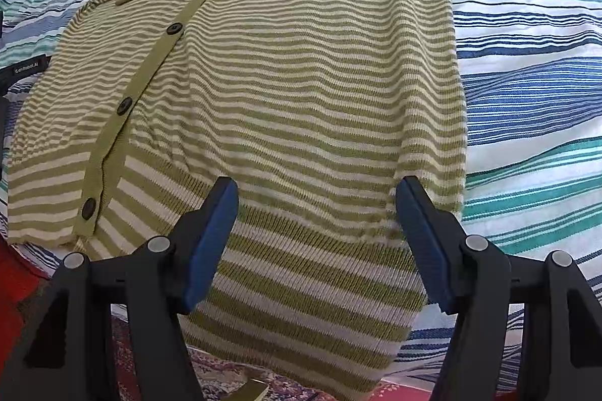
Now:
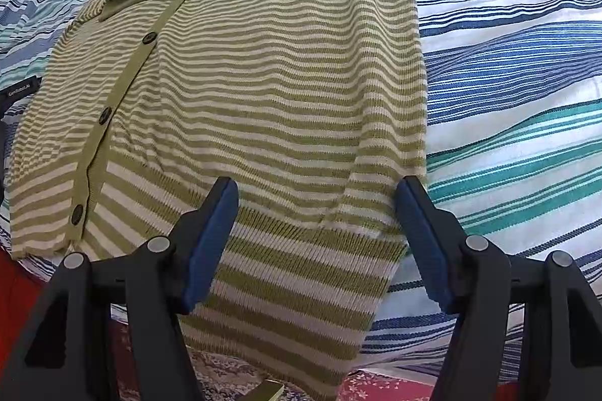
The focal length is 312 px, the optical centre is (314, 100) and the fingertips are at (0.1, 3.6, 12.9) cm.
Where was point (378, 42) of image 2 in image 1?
[420, 60]
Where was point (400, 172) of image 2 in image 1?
[441, 186]
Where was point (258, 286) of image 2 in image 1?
[296, 298]
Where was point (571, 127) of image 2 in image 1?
[592, 158]
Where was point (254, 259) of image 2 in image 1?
[293, 270]
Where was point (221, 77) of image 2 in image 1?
[256, 79]
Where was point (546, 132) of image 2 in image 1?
[571, 161]
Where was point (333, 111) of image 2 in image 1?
[374, 126]
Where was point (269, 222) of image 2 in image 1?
[308, 233]
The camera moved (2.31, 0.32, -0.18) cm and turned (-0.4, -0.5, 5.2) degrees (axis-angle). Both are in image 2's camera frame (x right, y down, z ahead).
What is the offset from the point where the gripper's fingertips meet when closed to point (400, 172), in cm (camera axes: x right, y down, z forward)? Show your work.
In image 1: (441, 186)
Lens distortion: too large to triangulate
Estimated depth: about 12.0 cm
Right of the camera: about 3.5 cm
Down from the camera: about 2.9 cm
From the fingertips = (right, down, depth) - fingertips = (3.5, 2.9, 12.0) - (0.1, 3.6, 12.9) = (3.4, -0.7, -0.9) cm
Is that point where the fingertips would close? maybe
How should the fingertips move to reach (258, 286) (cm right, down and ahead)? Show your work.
In image 1: (296, 298)
Lens distortion: too large to triangulate
Estimated depth: about 11.0 cm
Right of the camera: about -2.3 cm
Down from the camera: about 7.6 cm
From the fingertips = (right, down, depth) - fingertips = (-2.3, 7.6, 11.0) - (0.1, 3.6, 12.9) = (-2.4, 4.0, -1.9) cm
Is that point where the fingertips would close? no
